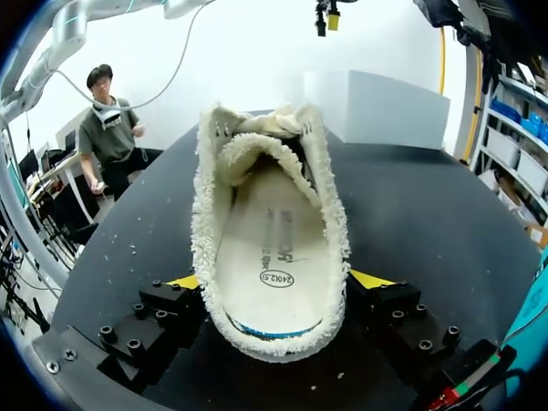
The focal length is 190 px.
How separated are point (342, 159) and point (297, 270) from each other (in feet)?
0.733

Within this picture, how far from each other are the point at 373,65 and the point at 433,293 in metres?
1.616

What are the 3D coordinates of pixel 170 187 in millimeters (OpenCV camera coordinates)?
(-142, -25, 236)

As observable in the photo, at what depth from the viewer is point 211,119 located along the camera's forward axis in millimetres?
103

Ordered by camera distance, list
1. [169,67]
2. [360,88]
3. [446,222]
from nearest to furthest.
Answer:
[446,222], [360,88], [169,67]

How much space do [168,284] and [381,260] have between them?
5.65 inches

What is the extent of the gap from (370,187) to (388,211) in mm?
47

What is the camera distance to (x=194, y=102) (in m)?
1.327

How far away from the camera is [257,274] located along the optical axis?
9.7 centimetres

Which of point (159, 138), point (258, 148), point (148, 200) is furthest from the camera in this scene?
point (159, 138)

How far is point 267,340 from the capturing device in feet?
0.208

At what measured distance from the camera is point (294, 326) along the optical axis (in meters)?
0.070

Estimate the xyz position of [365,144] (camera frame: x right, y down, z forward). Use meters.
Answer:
(0.176, -0.119, 0.330)

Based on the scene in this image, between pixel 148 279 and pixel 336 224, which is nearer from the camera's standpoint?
pixel 336 224

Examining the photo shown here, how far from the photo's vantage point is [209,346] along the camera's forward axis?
0.087m

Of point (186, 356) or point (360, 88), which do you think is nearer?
point (186, 356)

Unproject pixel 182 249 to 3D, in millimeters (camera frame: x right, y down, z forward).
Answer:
(-79, 37, 149)

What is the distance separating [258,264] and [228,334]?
4.5 centimetres

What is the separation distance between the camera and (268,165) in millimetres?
171

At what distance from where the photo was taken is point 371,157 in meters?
0.280

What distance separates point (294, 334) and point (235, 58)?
63.20 inches

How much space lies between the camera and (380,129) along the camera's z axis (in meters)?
0.313

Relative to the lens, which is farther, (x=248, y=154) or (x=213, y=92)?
(x=213, y=92)
